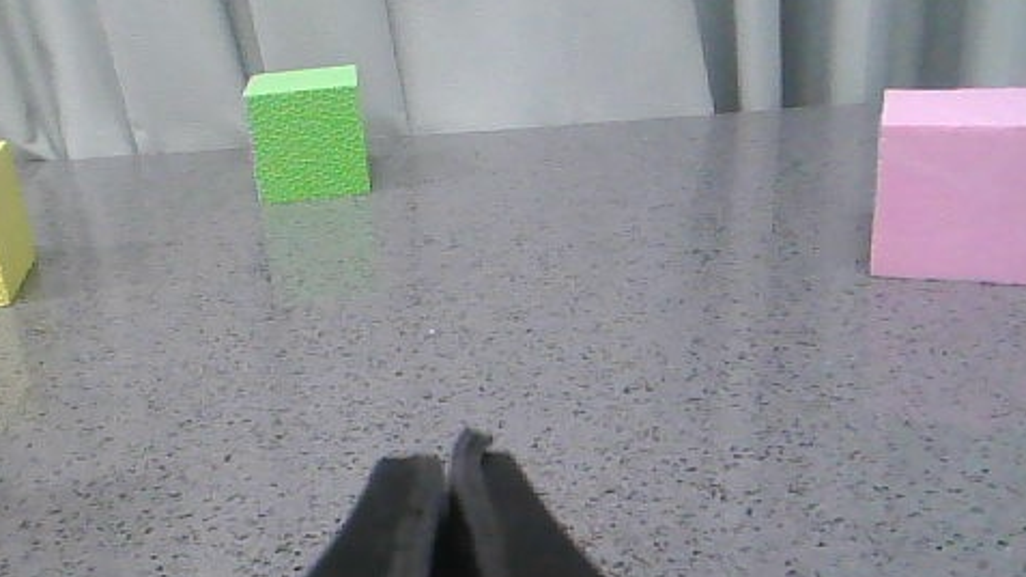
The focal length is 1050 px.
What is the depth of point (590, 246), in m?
0.469
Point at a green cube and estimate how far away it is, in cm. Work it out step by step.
Location: (304, 110)
Endpoints: (254, 140), (362, 127)
Size in the image = √((362 − 254)² + (140 − 127)²) = 109 px
True size ≈ 5.8 cm
Depth = focal length × true size / size in the image = 1050 × 5.8 / 109 = 55.9 cm
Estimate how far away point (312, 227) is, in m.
0.533
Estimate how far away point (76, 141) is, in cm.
71.8
